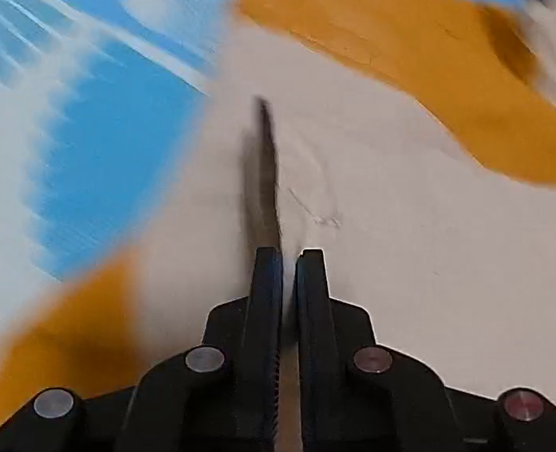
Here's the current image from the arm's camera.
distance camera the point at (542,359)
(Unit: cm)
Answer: Approx. 22.5 centimeters.
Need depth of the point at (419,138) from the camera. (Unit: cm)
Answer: Approx. 23.3 centimeters.
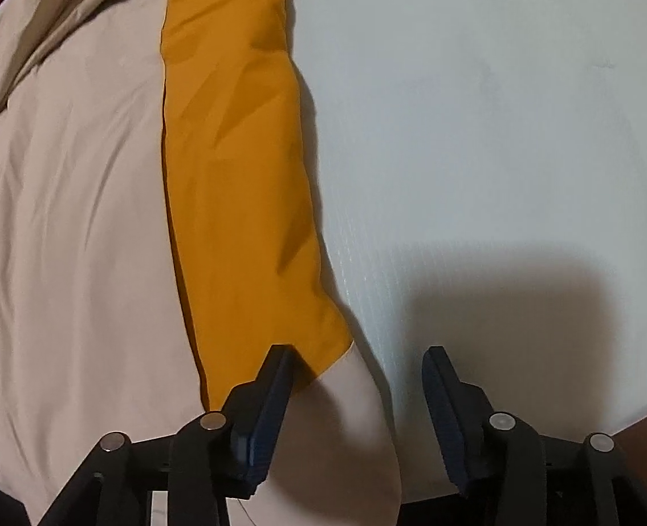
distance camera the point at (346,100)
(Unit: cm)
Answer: Approx. 14.2 centimeters.
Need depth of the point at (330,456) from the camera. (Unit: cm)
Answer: Approx. 11.6 centimeters.
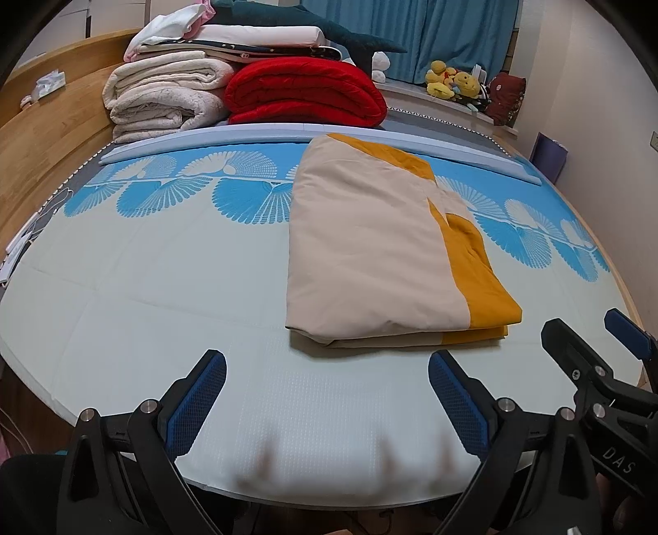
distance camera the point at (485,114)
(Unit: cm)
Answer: Approx. 109.5 centimeters.
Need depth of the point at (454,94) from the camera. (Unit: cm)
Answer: Approx. 103.8 centimeters.
